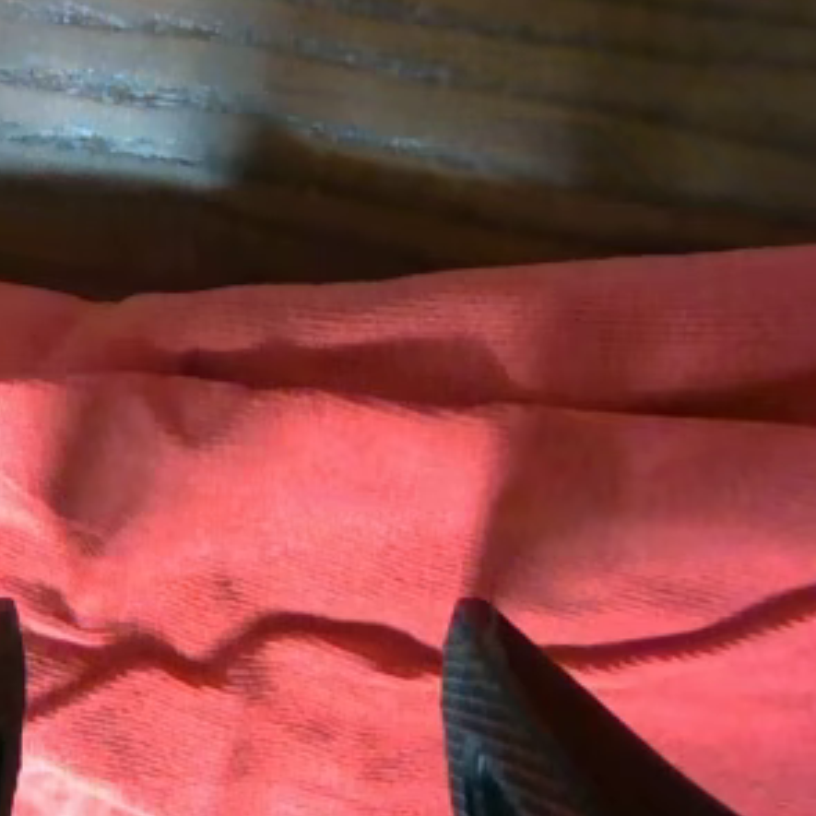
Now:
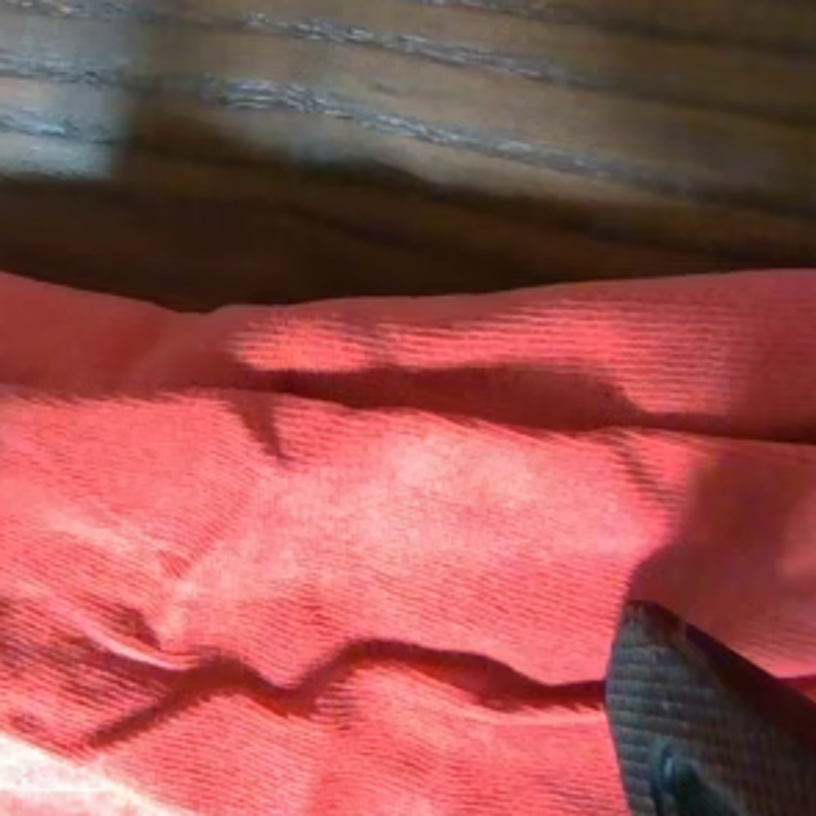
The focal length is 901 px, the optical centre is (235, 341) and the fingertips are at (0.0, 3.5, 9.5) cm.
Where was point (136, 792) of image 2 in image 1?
[57, 766]
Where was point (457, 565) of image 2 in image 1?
[358, 539]
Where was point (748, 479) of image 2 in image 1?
[618, 450]
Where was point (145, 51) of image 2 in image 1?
[56, 51]
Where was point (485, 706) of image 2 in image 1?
[388, 673]
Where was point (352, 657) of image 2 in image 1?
[262, 630]
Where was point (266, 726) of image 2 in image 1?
[181, 697]
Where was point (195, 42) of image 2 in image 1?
[103, 43]
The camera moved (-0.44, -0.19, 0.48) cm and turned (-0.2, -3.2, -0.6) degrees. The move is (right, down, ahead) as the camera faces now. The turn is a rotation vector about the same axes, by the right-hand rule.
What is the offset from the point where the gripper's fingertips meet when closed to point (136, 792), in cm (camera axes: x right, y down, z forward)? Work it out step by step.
In image 1: (57, 766)
Lens distortion: small
Without the rotation = (57, 766) rotated by (0.2, 3.2, 0.6) degrees = (105, 757)
Parallax in y = 757 - 792 = -35 px
Pixels from centre = 757 - 341 = 416 px
Depth = (focal length * move down - pixels from centre * move ahead) / parallax = (901 * (-0.19) - 416 * 0.48) / (-35) = (-171.19 - 199.68) / (-35) = -370.87 / (-35) = 10.6 cm
Right of the camera = (x - centre x) * depth / focal length = (136 - 235) * 10.6 / 901 = -1.2 cm
Down from the camera = (y - centre y) * depth / focal length = (792 - 341) * 10.6 / 901 = 5.3 cm
From the fingertips = (right, down, depth) - fingertips = (-1.2, 5.3, 10.6) - (0.0, 3.5, 9.5) = (-1.2, 1.8, 1.1) cm
Between the fingers? no
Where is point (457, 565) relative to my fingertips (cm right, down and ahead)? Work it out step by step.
In image 1: (358, 539)
Lens distortion: small
Without the rotation = (358, 539) rotated by (0.2, 3.2, 0.6) degrees = (407, 539)
Parallax in x = 407 - 457 = -50 px
Pixels from centre = 407 - 235 = 172 px
Depth = (focal length * move right - pixels from centre * move ahead) / parallax = (901 * (-0.44) - 172 * 0.48) / (-50) = (-396.44 - 82.56) / (-50) = -479 / (-50) = 9.6 cm
Right of the camera = (x - centre x) * depth / focal length = (457 - 235) * 9.6 / 901 = 2.4 cm
Down from the camera = (y - centre y) * depth / focal length = (565 - 341) * 9.6 / 901 = 2.4 cm
From the fingertips = (right, down, depth) - fingertips = (2.4, 2.4, 9.6) - (0.0, 3.5, 9.5) = (2.4, -1.1, 0.1) cm
Between the fingers? maybe
